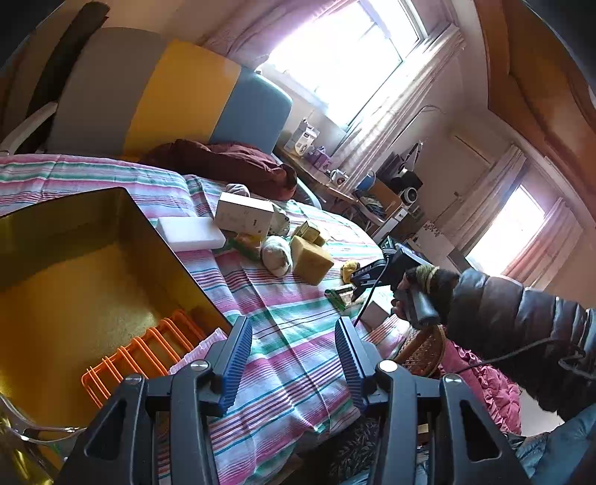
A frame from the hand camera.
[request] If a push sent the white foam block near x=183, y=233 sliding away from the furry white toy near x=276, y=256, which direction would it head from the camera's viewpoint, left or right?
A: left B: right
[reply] A
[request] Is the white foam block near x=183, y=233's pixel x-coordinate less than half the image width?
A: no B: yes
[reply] B
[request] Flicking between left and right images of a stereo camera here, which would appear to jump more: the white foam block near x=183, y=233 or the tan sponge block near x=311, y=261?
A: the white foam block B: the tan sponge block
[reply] A
